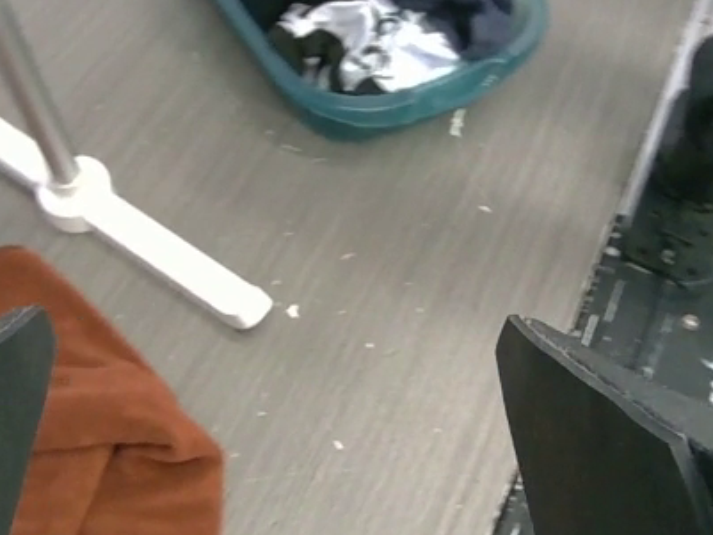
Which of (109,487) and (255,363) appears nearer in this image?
(109,487)

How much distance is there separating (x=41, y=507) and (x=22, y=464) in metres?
0.375

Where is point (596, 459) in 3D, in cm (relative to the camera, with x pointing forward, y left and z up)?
(10.8, -3.2, -2.6)

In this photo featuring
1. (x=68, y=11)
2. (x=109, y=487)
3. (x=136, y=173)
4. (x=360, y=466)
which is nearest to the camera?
(x=109, y=487)

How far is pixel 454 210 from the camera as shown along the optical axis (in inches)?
25.37

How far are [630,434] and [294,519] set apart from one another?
448mm

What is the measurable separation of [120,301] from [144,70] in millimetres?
233

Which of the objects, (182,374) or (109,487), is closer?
(109,487)

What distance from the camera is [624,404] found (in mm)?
101

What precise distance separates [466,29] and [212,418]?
0.362 meters

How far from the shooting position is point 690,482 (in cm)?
8.4

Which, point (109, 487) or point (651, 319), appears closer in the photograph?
point (109, 487)

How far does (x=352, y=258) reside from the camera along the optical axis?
0.613 meters

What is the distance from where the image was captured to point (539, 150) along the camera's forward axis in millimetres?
684

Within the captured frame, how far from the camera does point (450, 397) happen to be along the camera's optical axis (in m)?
0.568

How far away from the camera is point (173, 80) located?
0.678 meters

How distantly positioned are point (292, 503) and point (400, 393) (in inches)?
4.35

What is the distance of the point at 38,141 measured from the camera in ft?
1.690

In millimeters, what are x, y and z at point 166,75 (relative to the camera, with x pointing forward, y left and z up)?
(680, 174, 175)

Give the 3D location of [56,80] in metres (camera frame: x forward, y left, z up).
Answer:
(0.663, 0.271, 0.168)

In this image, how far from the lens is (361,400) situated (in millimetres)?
558

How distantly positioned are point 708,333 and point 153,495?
42.6 centimetres

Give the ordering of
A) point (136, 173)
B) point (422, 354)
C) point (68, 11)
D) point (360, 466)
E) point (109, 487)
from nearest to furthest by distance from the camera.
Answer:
point (109, 487) < point (360, 466) < point (422, 354) < point (136, 173) < point (68, 11)
